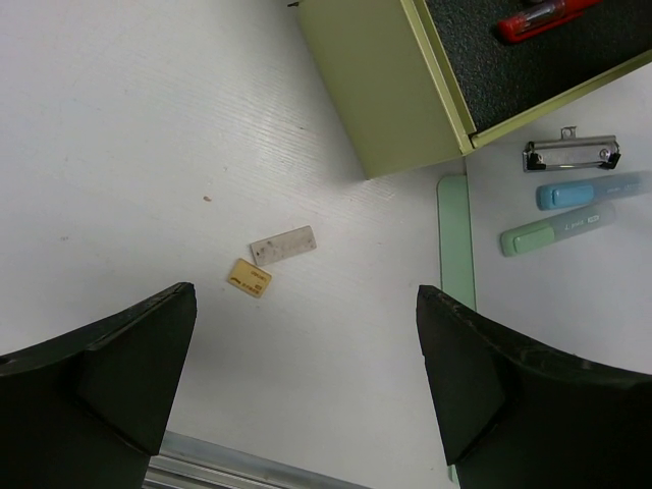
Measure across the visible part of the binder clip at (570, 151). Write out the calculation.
Real span ≈ 4.0 cm
Opposite edges: (570, 126), (571, 168)
Apparent span = √((571 - 570)² + (168 - 126)²) = 42 px
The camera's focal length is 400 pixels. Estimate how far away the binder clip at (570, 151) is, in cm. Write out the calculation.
Distance from the camera = focal length · real span / apparent span = 400 · 4.0 / 42 = 38.1 cm
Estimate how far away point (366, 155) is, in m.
0.334
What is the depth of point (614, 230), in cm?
39.9
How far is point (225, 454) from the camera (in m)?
0.367
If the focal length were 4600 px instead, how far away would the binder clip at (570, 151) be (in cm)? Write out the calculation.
Distance from the camera = focal length · real span / apparent span = 4600 · 4.0 / 42 = 438.1 cm
